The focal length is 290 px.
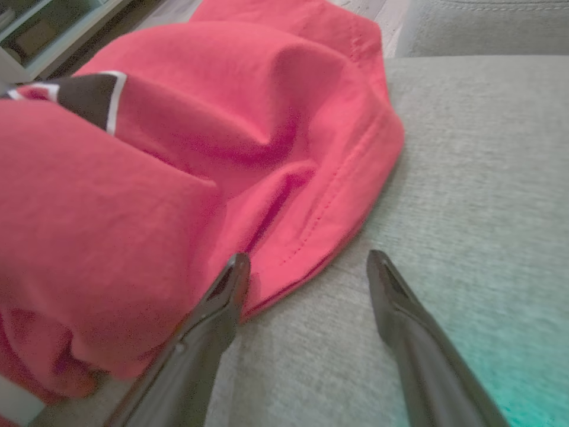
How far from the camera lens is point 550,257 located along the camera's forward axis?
0.089 metres

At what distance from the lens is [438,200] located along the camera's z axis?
0.117 m

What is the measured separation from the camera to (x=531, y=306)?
8.4cm

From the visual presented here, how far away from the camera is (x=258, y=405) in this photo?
0.314ft

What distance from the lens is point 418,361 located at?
0.069 metres

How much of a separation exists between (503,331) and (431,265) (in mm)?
30

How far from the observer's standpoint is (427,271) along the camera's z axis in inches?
4.03

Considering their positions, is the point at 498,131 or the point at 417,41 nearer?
the point at 498,131

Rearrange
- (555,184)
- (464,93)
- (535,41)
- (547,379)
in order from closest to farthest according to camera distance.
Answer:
(547,379) < (555,184) < (464,93) < (535,41)

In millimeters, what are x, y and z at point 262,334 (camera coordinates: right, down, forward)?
(-9, 47, 110)

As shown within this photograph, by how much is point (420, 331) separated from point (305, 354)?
0.042 metres

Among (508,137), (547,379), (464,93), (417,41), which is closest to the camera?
(547,379)

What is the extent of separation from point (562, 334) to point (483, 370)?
2.6 cm

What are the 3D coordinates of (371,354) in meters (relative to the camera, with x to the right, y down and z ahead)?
(0.029, 0.047, 0.092)

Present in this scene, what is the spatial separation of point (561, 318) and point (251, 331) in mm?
103

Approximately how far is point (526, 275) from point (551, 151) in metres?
0.057

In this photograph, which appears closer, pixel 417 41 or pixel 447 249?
pixel 447 249

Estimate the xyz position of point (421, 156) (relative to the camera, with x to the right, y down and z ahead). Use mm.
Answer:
(63, -26, 133)

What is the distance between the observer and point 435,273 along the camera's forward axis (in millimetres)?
101

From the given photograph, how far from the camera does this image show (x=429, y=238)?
0.358ft

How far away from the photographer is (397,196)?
0.413ft

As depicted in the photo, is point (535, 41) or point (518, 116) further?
point (535, 41)
